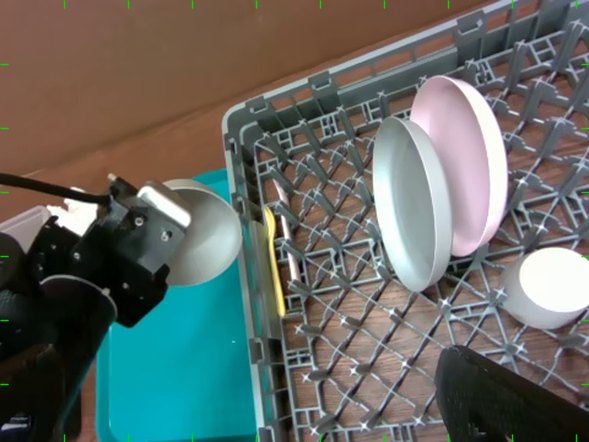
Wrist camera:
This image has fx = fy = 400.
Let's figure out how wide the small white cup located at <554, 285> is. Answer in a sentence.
To grasp the small white cup located at <554, 285>, the gripper must open about 8.7 centimeters.
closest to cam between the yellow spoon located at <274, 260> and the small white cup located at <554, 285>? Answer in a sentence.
Between the yellow spoon located at <274, 260> and the small white cup located at <554, 285>, the one more in the foreground is the small white cup.
